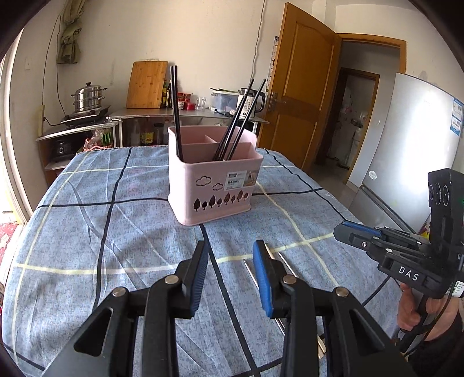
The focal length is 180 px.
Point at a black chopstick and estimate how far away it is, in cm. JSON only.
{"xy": [174, 93], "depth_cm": 19.8}
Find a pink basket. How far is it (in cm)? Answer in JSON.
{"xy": [208, 190], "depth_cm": 27.3}
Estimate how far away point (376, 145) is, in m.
1.89
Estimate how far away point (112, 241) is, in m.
0.22
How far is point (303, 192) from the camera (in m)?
0.45
